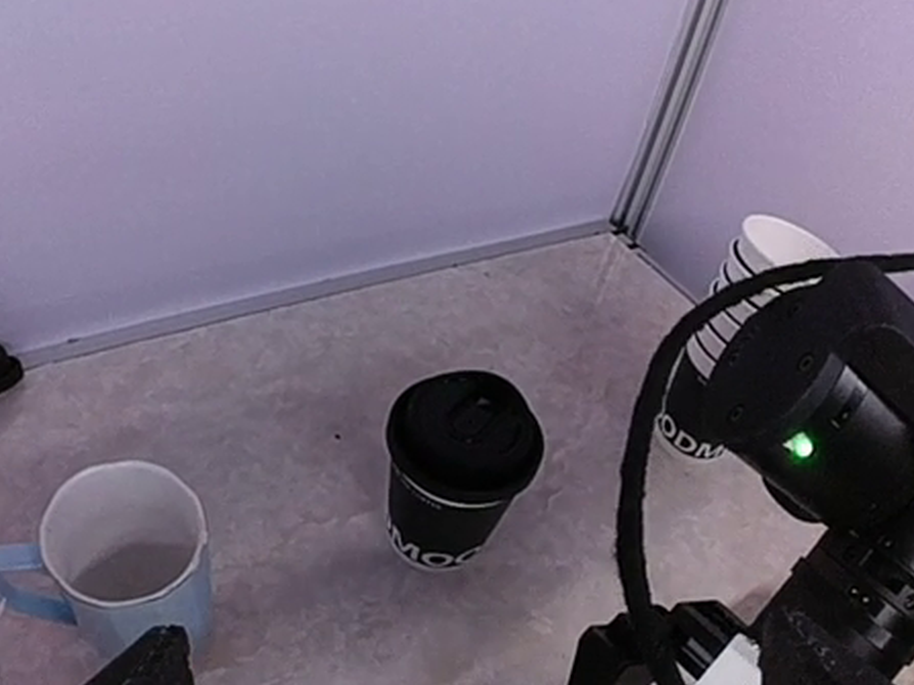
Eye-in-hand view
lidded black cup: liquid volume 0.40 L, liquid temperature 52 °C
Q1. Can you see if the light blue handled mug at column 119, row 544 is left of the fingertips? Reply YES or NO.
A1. YES.

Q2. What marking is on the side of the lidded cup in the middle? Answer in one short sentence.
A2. It has large white capital letters near its base.

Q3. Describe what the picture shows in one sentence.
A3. A light blue mug, a black lidded paper cup and a stack of paper cups stand on a table by pale partition walls, with part of a black robot arm on the right.

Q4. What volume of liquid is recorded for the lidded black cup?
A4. 0.40 L

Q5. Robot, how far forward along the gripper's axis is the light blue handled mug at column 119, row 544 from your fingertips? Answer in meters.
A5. 0.195 meters.

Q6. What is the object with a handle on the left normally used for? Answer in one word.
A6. Drinking

